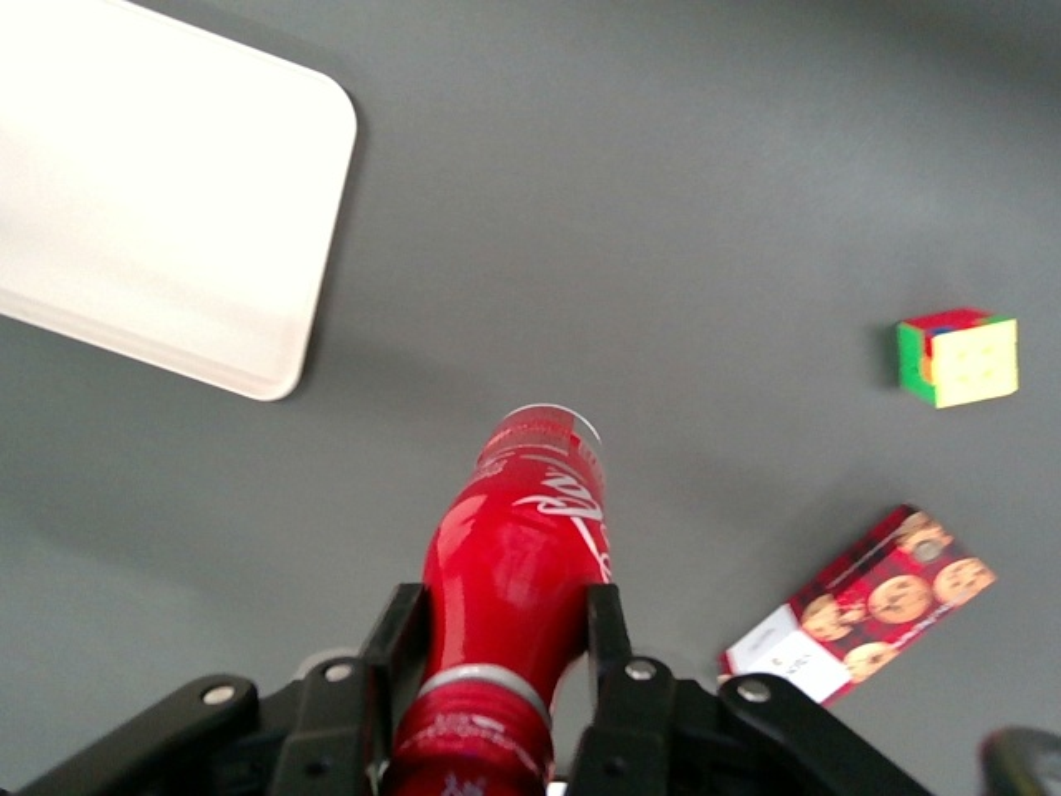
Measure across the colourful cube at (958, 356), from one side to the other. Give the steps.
Actual size ≈ 7.6 cm
Edge pixels: (950, 310), (967, 403)
Apparent size = √((967 − 950)² + (403 − 310)²) = 95 px
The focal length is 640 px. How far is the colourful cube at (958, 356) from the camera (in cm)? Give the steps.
Distance = focal length × actual size ÷ apparent size = 640 × 7.6 ÷ 95 = 51.2 cm
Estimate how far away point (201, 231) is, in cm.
51.5
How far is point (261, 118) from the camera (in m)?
0.487
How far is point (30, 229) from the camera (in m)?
0.519
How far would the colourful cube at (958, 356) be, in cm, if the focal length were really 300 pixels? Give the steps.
Distance = focal length × actual size ÷ apparent size = 300 × 7.6 ÷ 95 = 24.0 cm
